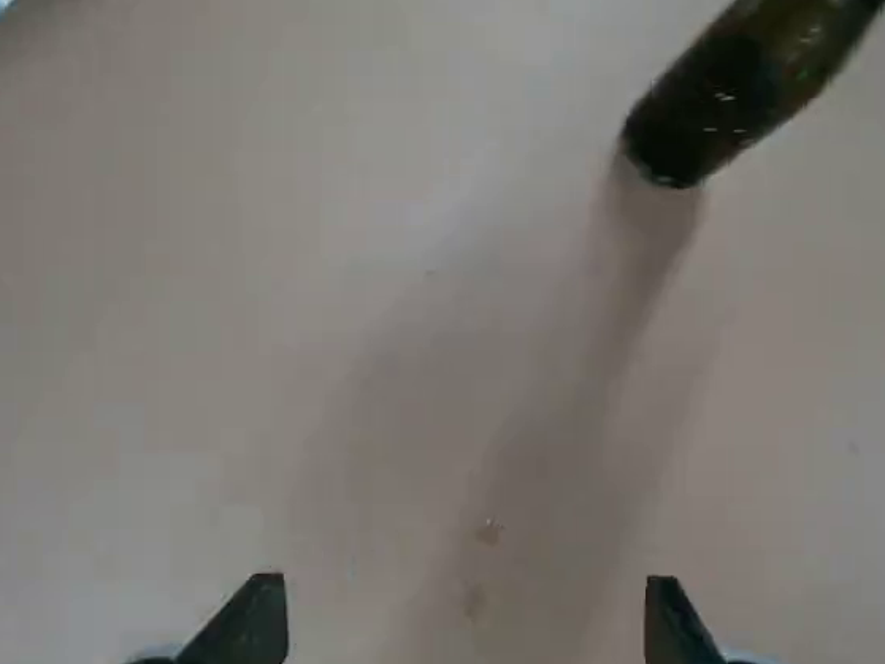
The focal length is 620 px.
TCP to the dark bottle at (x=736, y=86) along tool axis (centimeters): 27.7
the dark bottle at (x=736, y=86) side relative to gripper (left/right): right
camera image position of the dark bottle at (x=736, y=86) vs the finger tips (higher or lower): higher
